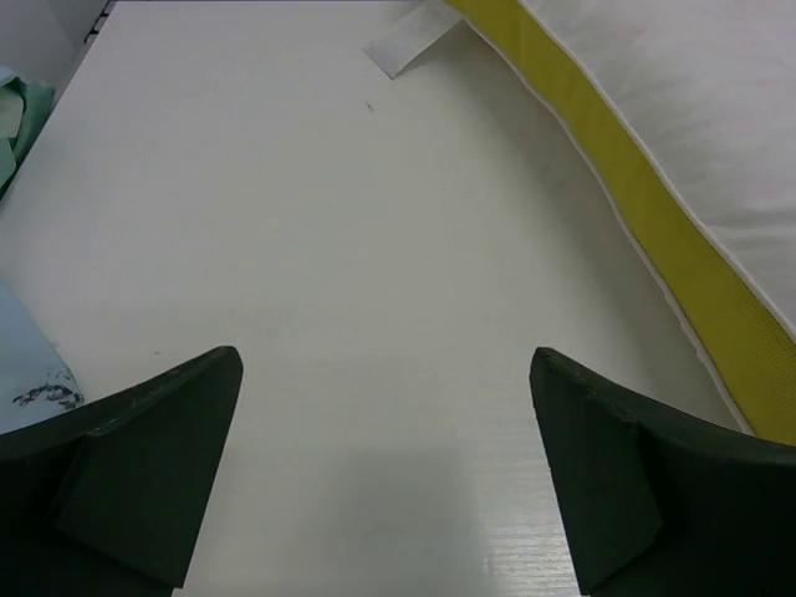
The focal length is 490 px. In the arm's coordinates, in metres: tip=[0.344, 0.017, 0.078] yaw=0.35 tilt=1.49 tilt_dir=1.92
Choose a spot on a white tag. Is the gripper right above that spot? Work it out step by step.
White tag: pixel (412, 37)
Where the gripper would land: (389, 447)
Gap right in the picture ≈ 0.016 m
Gap up in the picture ≈ 0.325 m
Picture right, in the arm's axes = (cos(yaw), sin(yaw)) = (cos(0.35), sin(0.35)) = (0.939, 0.343)
Picture up, in the arm's axes = (-sin(yaw), cos(yaw)) = (-0.343, 0.939)
Move = gap right × picture right + gap up × picture up = 0.016 × (0.939, 0.343) + 0.325 × (-0.343, 0.939) = (-0.096, 0.311) m
New position = tip + move = (0.344, 0.017) + (-0.096, 0.311) = (0.248, 0.328) m
Distance to move = √((-0.096)² + 0.311²) = 0.325 m
Lined up (within 0.02 m)? 0.325 ≥ 0.02, so no
